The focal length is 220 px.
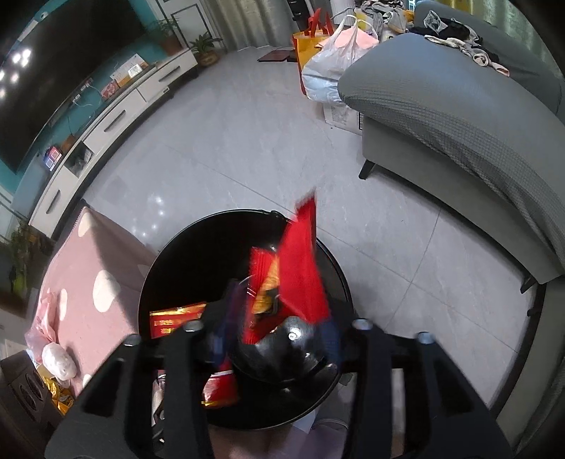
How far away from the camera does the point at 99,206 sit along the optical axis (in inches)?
43.02

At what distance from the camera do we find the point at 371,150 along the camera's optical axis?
56.8cm

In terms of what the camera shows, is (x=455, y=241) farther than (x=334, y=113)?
No

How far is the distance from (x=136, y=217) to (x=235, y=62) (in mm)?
1652

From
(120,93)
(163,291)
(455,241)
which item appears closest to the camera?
(163,291)

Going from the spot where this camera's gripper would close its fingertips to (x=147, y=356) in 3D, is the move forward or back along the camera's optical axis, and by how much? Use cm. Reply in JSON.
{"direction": "back", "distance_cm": 7.4}

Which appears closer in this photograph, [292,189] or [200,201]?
[292,189]

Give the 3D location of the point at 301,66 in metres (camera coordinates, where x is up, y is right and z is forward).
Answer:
(0.782, 0.103, 0.826)

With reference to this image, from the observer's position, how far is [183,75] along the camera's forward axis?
1.50 m

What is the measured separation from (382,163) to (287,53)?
4.983 feet

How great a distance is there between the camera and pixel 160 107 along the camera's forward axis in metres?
1.48

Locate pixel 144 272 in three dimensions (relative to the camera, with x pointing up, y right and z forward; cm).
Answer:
(-9.1, -28.4, 38.6)

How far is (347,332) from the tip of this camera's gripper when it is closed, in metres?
0.06

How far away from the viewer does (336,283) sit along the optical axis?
172 millimetres

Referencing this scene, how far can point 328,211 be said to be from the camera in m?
0.68

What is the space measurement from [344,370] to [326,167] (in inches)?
30.01

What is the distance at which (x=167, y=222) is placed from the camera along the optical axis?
83.5 cm

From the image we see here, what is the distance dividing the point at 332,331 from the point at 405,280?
0.58 metres

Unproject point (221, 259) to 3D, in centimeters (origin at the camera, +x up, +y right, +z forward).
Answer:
(-3.8, -7.4, 26.7)

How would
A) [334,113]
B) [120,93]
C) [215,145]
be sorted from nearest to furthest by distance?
1. [334,113]
2. [215,145]
3. [120,93]

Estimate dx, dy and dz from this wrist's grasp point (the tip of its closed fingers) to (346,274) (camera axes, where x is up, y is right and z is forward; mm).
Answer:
(-91, 187, 456)

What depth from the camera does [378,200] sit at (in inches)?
25.94

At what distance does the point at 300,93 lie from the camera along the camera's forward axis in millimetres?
1029

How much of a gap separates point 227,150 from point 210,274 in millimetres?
798

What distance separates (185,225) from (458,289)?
98.7 cm

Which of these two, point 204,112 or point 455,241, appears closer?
point 455,241

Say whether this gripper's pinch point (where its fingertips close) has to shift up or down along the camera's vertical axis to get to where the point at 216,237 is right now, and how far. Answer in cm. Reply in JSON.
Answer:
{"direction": "up", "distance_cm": 2.7}
